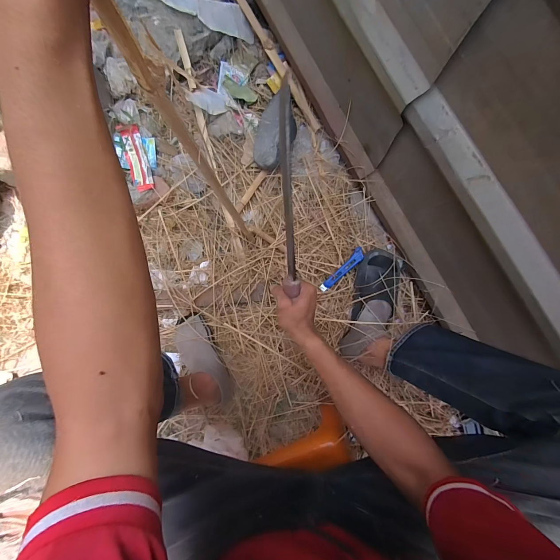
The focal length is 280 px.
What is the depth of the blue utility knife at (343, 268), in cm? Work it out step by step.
Edge pixels: (363, 250), (322, 292)
Physical span parallel to the image plane ≈ 16.0 cm
Span in the image = sqrt((363 - 322)^2 + (292 - 250)^2) = 59 px
Distance = focal length * physical span / span in the image = 280 * 16.0 / 59 = 75.9 cm
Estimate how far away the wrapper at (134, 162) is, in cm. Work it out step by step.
Edge pixels: (123, 125), (142, 192)
Physical span parallel to the image plane ≈ 19.5 cm
Span in the image = sqrt((142 - 123)^2 + (192 - 125)^2) = 70 px
Distance = focal length * physical span / span in the image = 280 * 19.5 / 70 = 78.0 cm
